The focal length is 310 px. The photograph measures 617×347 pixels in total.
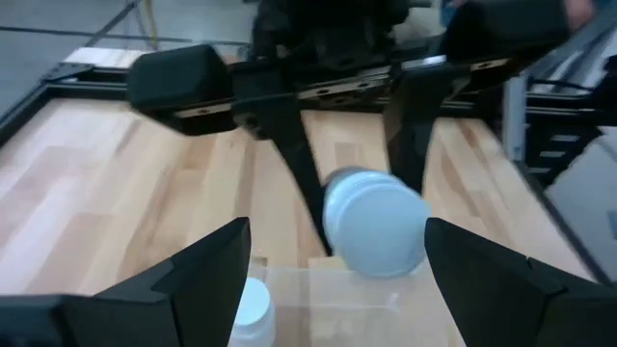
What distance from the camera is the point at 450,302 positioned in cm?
9.1

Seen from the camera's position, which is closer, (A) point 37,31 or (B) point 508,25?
(B) point 508,25

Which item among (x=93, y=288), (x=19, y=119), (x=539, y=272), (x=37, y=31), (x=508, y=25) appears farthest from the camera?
(x=37, y=31)

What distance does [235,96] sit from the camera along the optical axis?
0.138 meters

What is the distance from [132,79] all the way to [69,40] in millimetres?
2932

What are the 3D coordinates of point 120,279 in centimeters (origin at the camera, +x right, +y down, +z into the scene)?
(-18.8, 10.1, 30.6)

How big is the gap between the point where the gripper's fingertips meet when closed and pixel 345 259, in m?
0.013

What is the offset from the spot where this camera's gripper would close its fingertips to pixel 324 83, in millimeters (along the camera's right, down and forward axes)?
(-4, -64, 39)

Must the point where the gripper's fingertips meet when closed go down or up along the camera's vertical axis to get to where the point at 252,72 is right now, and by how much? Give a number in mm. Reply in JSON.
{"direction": "up", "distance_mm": 66}

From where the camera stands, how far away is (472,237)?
0.087m

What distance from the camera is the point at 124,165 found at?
41.5 centimetres

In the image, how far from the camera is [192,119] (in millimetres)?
162

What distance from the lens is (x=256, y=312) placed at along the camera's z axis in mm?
221

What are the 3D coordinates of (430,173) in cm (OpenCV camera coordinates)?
(17.3, -0.6, 45.2)

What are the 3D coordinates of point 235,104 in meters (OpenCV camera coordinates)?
(-0.032, -0.031, 0.133)

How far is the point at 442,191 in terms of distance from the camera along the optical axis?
0.429 m

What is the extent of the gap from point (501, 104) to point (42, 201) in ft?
2.224

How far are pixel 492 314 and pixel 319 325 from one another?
24.6cm

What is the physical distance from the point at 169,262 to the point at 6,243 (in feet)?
1.247

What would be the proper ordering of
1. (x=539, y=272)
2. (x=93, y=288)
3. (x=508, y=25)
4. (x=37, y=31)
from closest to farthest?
(x=539, y=272), (x=508, y=25), (x=93, y=288), (x=37, y=31)

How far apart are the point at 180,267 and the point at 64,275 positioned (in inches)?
12.79

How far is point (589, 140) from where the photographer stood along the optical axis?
23.18 inches

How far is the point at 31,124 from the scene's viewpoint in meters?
0.459

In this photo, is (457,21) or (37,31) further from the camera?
(37,31)

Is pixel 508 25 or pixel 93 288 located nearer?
pixel 508 25

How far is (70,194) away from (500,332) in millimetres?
451

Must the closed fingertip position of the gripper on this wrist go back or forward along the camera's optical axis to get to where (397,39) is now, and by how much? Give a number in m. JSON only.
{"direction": "forward", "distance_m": 0.034}
